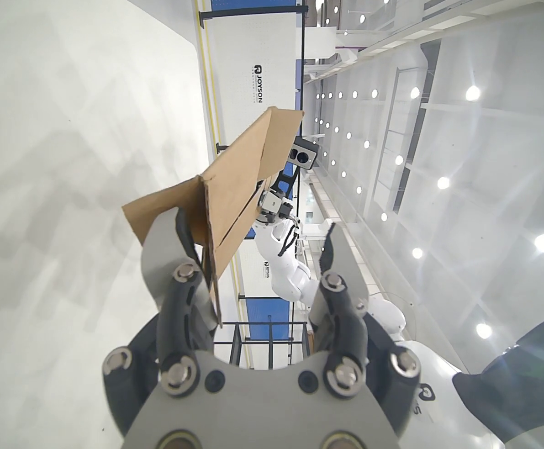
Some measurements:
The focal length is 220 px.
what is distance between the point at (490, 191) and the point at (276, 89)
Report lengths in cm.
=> 298.7 cm
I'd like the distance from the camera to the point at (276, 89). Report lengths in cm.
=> 265.5 cm
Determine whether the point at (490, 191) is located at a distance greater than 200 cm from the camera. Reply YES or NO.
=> YES
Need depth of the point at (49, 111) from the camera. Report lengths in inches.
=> 6.3 in
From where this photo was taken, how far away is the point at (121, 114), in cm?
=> 25.5 cm
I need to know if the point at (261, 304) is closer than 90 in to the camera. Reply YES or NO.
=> NO
